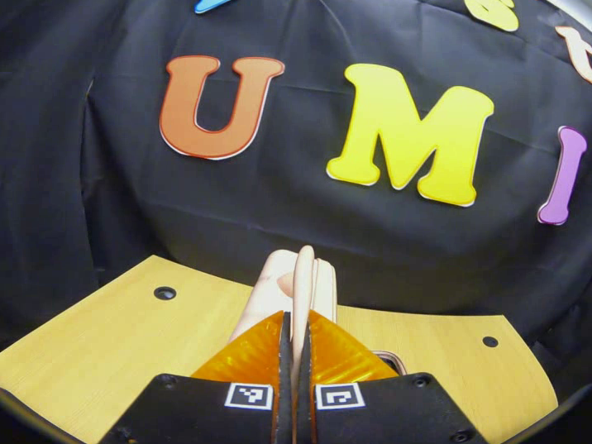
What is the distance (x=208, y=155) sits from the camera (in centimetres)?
57.1

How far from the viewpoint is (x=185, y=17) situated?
1.504 ft

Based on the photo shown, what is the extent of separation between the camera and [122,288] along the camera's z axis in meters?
0.501

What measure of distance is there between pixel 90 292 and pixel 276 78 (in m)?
0.928

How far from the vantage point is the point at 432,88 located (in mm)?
437

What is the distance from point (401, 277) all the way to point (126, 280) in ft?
2.158

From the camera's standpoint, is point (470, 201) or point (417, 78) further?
point (470, 201)

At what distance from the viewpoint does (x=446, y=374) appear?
394 millimetres

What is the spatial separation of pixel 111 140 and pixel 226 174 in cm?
38.5

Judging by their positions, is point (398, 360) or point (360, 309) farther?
point (360, 309)

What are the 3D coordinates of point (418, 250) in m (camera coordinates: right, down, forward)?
(0.276, 0.076, 0.550)

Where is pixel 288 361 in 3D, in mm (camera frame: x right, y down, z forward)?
(-3, 67, 97)

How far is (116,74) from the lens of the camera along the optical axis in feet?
1.651

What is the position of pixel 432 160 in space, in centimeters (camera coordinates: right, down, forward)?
(28.6, -14.2, 49.0)

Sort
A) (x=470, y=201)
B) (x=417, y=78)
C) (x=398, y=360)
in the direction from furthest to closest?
(x=470, y=201), (x=417, y=78), (x=398, y=360)

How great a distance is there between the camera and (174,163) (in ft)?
1.913

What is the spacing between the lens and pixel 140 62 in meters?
0.497

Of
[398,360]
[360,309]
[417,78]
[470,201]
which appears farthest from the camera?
[360,309]

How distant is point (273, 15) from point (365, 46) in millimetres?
245

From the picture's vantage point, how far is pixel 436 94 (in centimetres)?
44.1

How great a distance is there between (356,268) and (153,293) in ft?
1.551

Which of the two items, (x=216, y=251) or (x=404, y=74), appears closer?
(x=404, y=74)

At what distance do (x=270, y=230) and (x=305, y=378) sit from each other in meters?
0.518
